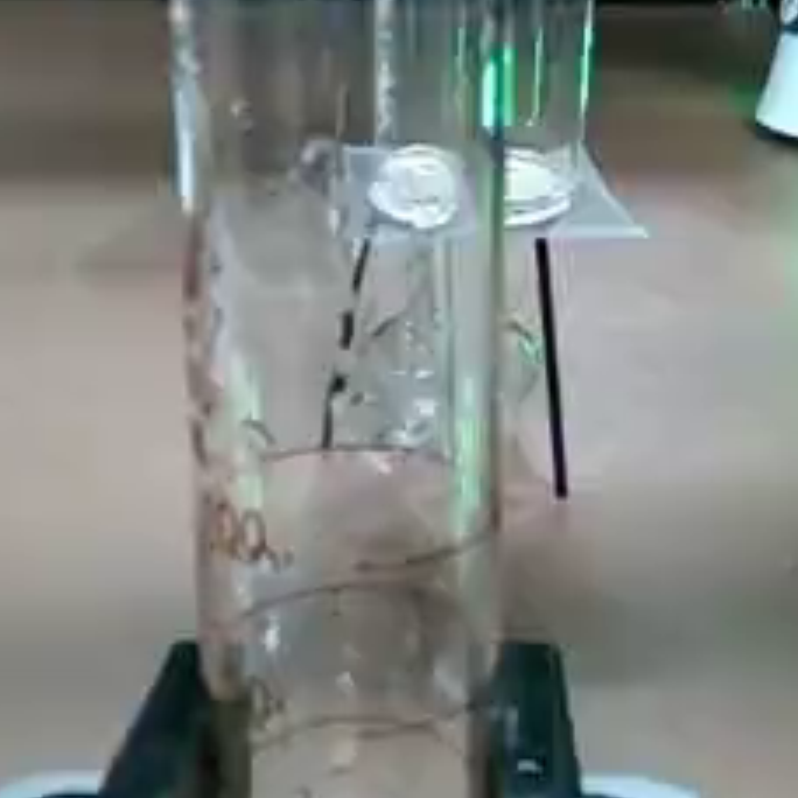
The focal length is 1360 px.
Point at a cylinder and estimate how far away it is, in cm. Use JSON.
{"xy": [337, 15], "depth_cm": 11.2}
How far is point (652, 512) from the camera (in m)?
0.60
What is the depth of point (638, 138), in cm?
118.4
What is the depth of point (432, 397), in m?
0.12
